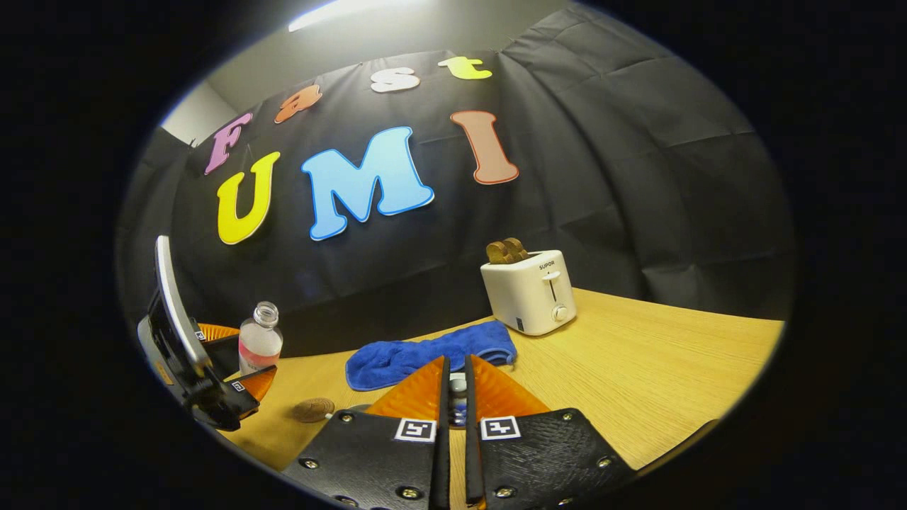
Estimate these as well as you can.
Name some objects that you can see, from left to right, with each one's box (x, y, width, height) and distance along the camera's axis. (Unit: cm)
colorful letter cutout: [301, 126, 133, 115]; 56.3 cm
blue cloth: [346, 320, 171, 71]; 36.3 cm
colorful letter cutout: [450, 110, 69, 75]; 62.2 cm
white toaster: [480, 250, 97, 86]; 36.6 cm
brown oval object: [486, 242, 27, 22]; 47.0 cm
brown oval object: [502, 237, 27, 24]; 45.8 cm

